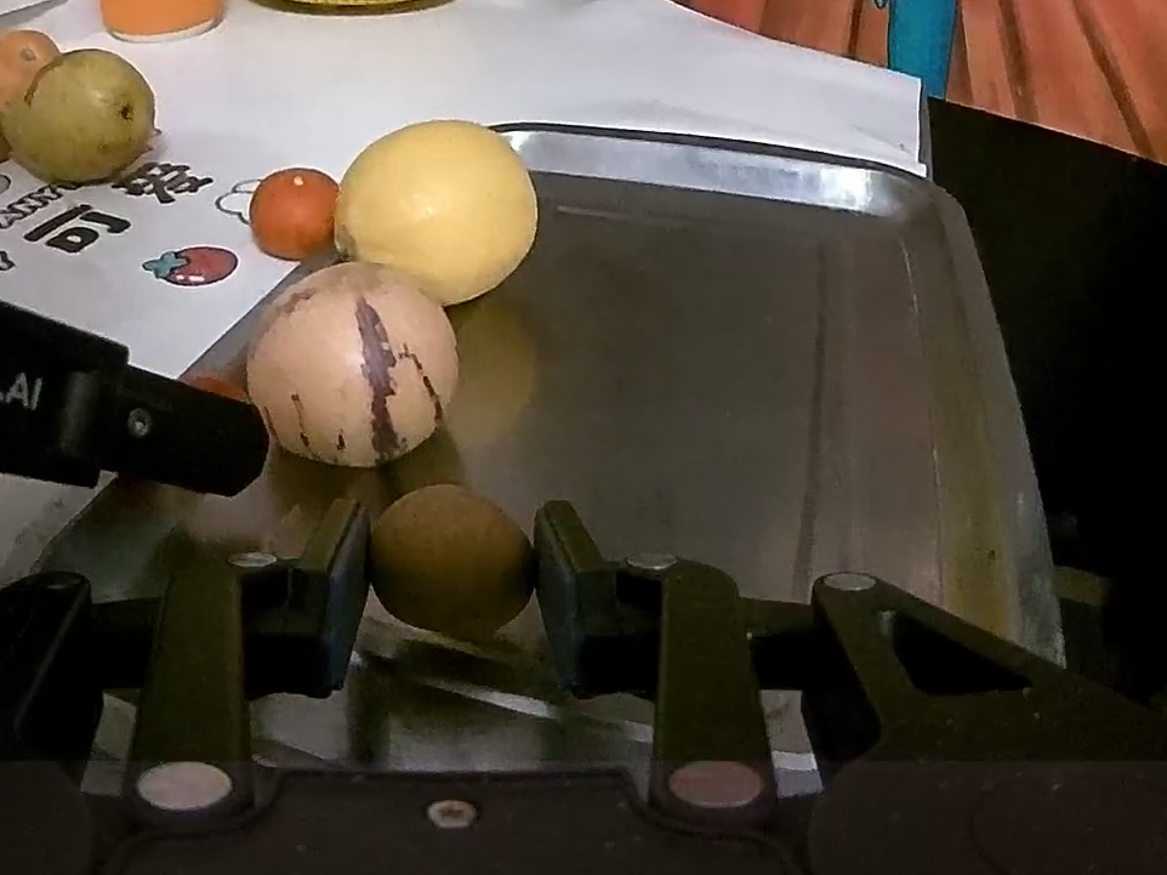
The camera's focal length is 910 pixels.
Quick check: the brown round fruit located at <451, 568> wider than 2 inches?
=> No.
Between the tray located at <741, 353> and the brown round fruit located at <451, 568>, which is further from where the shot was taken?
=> tray
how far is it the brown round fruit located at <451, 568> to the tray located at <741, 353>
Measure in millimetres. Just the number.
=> 144
